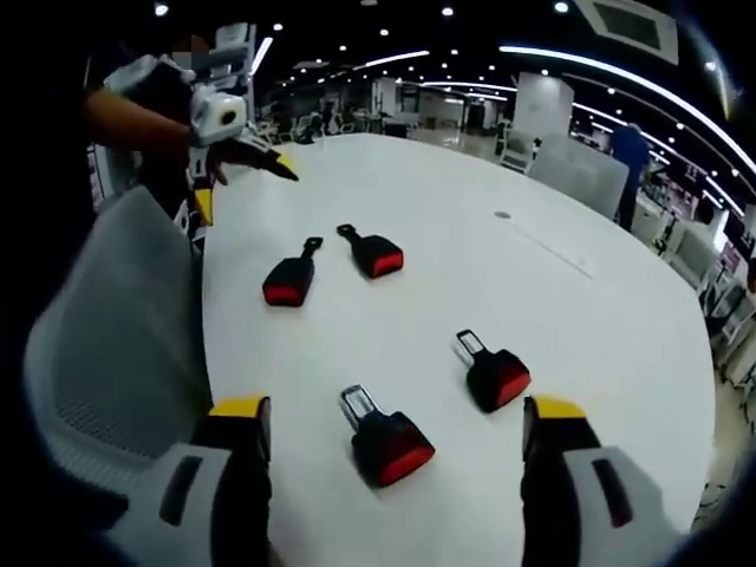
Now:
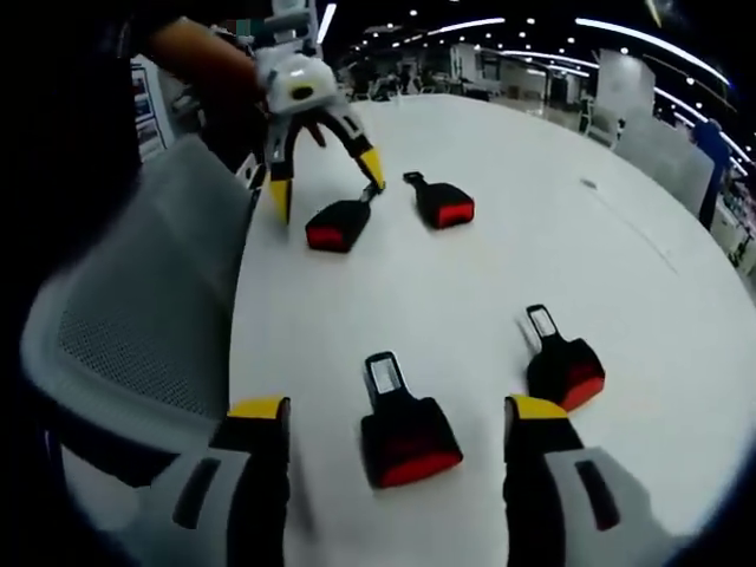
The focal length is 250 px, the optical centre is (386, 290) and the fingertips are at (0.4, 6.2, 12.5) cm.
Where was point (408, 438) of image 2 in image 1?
[392, 442]
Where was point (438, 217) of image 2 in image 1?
[373, 268]
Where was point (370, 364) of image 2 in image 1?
[345, 396]
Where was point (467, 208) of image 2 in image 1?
[397, 257]
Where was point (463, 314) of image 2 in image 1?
[407, 346]
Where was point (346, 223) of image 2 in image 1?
[298, 281]
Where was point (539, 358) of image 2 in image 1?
[473, 370]
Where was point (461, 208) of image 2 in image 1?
[392, 258]
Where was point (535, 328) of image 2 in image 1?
[466, 348]
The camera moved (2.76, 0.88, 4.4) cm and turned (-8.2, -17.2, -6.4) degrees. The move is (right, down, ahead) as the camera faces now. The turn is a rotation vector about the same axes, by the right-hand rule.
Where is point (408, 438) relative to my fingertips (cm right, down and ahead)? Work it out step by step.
Same point in image 1: (392, 442)
Lens distortion: too large to triangulate
Depth by eye ~ 11.0 cm
Right of the camera ~ 1.1 cm
Down from the camera ~ 7.5 cm
From the fingertips = (right, down, depth) - fingertips = (1.1, 7.5, 11.0) - (0.4, 6.2, 12.5) = (0.7, 1.3, -1.5) cm
Between the fingers? maybe
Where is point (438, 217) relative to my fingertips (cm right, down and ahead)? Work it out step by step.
Same point in image 1: (373, 268)
Lens distortion: too large to triangulate
Depth by eye ~ 24.9 cm
Right of the camera ~ 5.4 cm
Down from the camera ~ -7.6 cm
From the fingertips = (right, down, depth) - fingertips = (5.4, -7.6, 24.9) - (0.4, 6.2, 12.5) = (5.0, -13.8, 12.4) cm
Between the fingers? no
